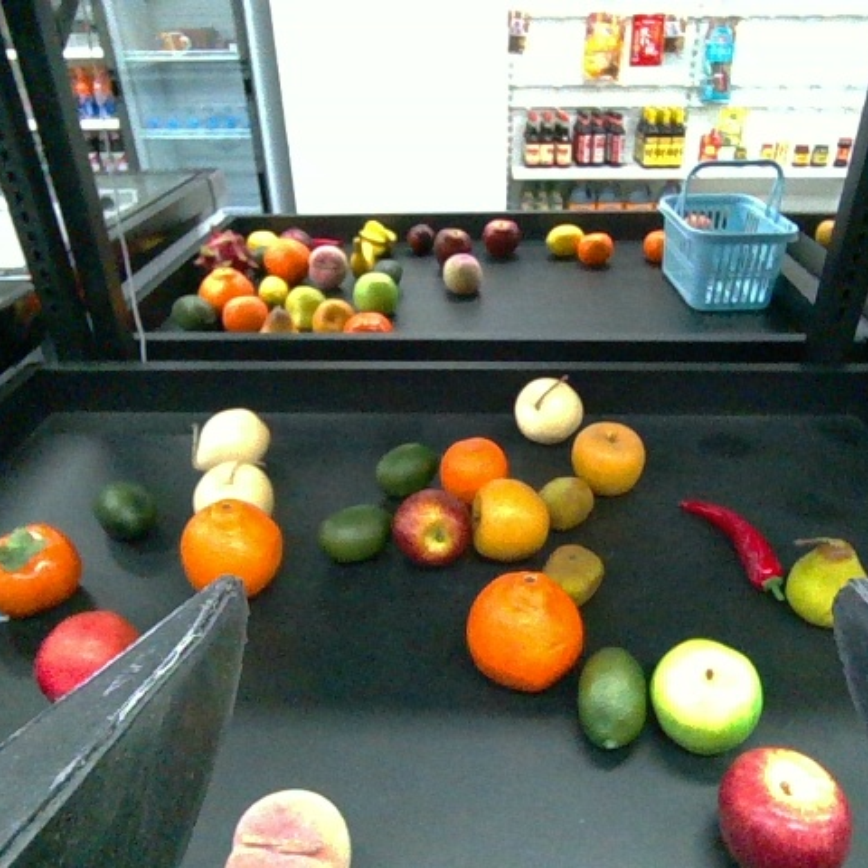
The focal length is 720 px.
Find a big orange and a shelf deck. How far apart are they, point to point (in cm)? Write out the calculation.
Big orange: at (525, 630), depth ≈ 58.5 cm
Shelf deck: at (367, 722), depth ≈ 59.4 cm
Gap in the image plane ≈ 15.2 cm
Depth gap = 59.4 − 58.5 = 0.9 cm
Total distance = √(gap in the image plane² + depth gap²) = √(15.2² + 0.9²) = 15.2 cm
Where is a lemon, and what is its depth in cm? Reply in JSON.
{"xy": [565, 241], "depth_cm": 177.6}
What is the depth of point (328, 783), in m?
0.547
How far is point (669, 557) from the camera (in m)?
0.764
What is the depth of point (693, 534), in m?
0.797
